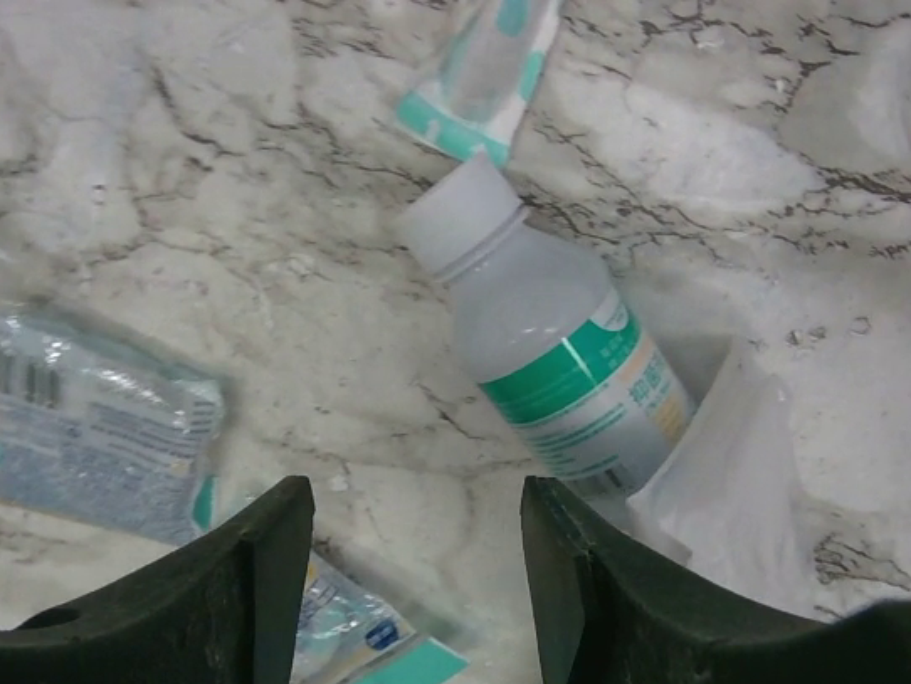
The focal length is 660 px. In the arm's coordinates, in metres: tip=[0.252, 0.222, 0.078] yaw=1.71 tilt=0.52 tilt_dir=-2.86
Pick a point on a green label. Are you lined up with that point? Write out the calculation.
Green label: pixel (553, 382)
Going straight down, the gripper lands at: (436, 394)
Offset right in the image ≈ 0.031 m
Offset up in the image ≈ 0.020 m
Image right, in the arm's axes = (cos(yaw), sin(yaw)) = (cos(1.71), sin(1.71)) = (-0.139, 0.990)
Image up, in the arm's axes = (-sin(yaw), cos(yaw)) = (-0.990, -0.139)
Move = offset right * image right + offset up * image up = 0.031 * (-0.139, 0.990) + 0.020 * (-0.990, -0.139) = (-0.024, 0.028) m
Goal = tip + move = (0.252, 0.222) + (-0.024, 0.028) = (0.228, 0.250) m
Distance to move = sqrt((-0.024)^2 + 0.028^2) = 0.037 m
Lined up (within 0.02 m)? 0.037 >= 0.02, so no
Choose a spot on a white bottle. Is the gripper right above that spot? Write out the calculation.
White bottle: pixel (550, 343)
Going straight down, the gripper lands at: (436, 394)
Offset right in the image ≈ 0.029 m
Offset up in the image ≈ 0.030 m
Image right, in the arm's axes = (cos(yaw), sin(yaw)) = (cos(1.71), sin(1.71)) = (-0.139, 0.990)
Image up, in the arm's axes = (-sin(yaw), cos(yaw)) = (-0.990, -0.139)
Move = offset right * image right + offset up * image up = 0.029 * (-0.139, 0.990) + 0.030 * (-0.990, -0.139) = (-0.034, 0.025) m
Goal = tip + move = (0.252, 0.222) + (-0.034, 0.025) = (0.218, 0.247) m
Distance to move = sqrt((-0.034)^2 + 0.025^2) = 0.042 m
Lined up (within 0.02 m)? 0.042 >= 0.02, so no
